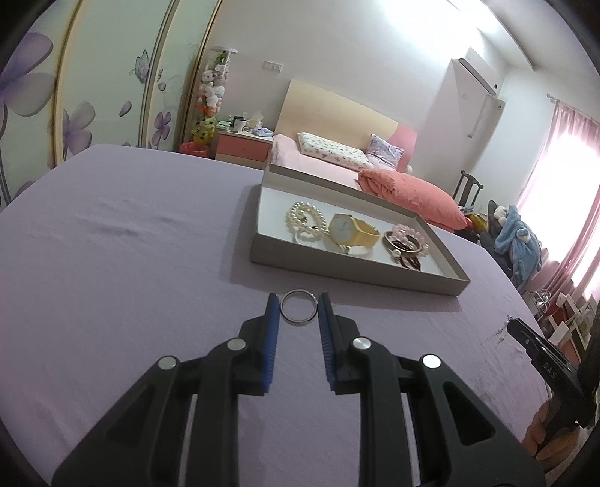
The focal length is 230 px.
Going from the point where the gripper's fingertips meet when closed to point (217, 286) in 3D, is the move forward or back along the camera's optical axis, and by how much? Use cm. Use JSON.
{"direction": "forward", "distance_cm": 5.7}

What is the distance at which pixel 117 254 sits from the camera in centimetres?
16.8

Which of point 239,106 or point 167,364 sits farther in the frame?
point 239,106

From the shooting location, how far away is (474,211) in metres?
2.327

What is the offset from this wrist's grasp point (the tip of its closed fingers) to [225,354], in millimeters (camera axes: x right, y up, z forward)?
(-25, -3, -60)

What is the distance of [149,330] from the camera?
5.24 inches

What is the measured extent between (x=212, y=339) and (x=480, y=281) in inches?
20.64

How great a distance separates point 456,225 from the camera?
51.31 inches

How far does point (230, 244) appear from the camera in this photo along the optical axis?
23.4 cm

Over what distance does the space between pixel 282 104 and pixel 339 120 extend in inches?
22.17

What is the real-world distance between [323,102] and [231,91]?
869 millimetres

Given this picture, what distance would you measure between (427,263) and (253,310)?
306mm

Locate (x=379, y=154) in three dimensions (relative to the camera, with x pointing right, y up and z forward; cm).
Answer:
(80.8, 91.0, 208.8)

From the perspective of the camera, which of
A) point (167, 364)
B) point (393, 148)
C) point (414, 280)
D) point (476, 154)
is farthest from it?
point (476, 154)

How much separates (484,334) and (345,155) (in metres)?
1.781

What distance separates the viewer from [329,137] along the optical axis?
2.057 meters

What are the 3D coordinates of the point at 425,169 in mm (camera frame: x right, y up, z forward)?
(1572, 937, 2433)

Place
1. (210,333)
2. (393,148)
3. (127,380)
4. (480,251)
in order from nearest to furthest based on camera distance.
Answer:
(127,380) → (210,333) → (480,251) → (393,148)

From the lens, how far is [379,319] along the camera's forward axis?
8.56 inches

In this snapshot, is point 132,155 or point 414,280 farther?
point 132,155

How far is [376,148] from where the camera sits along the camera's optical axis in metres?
2.064

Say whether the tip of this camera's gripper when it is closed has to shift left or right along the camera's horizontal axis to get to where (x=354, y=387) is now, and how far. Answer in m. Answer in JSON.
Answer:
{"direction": "right", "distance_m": 0.019}

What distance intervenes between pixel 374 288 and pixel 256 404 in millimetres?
183

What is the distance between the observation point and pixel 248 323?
0.094m

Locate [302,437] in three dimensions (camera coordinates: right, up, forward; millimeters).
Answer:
(2, -125, 110)

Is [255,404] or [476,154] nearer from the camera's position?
[255,404]

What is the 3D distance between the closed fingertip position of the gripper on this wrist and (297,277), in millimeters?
98
